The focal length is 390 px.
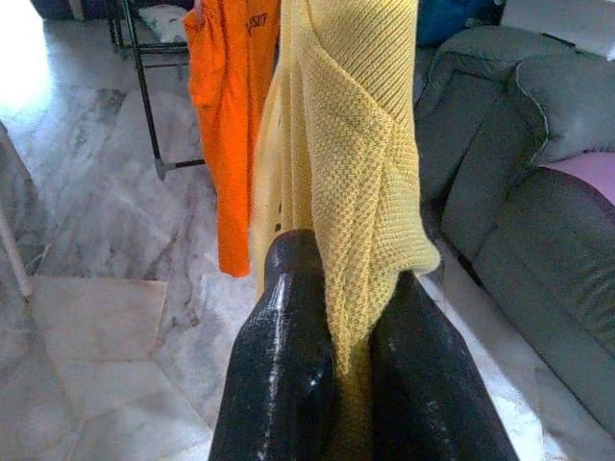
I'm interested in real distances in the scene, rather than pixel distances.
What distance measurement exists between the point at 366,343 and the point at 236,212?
0.686 metres

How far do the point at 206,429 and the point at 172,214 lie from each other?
1.779 feet

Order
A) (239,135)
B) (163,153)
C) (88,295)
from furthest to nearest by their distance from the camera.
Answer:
(163,153)
(88,295)
(239,135)

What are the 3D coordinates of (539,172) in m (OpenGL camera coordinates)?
(0.482, 0.125, -0.807)

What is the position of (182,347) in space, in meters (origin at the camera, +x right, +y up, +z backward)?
(-0.277, -0.250, -0.831)

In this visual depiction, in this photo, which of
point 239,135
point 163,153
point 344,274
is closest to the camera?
point 344,274

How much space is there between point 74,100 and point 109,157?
0.962ft

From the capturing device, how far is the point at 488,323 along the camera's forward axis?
100.0 centimetres

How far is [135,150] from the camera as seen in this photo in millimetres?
1145

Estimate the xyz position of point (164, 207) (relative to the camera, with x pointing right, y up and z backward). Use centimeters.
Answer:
(-39.3, 6.3, -103.9)

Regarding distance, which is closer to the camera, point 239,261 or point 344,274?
point 344,274

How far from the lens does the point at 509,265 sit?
2.991 feet

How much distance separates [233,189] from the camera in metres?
0.692

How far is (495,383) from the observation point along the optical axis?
901 mm

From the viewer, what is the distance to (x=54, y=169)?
1.039 meters

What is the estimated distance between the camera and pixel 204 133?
25.56 inches

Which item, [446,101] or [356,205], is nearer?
[356,205]

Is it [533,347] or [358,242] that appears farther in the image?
[533,347]

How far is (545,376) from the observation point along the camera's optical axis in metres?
0.938

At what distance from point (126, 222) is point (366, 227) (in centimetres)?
104.2

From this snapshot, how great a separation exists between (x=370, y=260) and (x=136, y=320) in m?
0.896

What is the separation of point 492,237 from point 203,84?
0.754m

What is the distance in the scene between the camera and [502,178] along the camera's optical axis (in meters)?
0.905
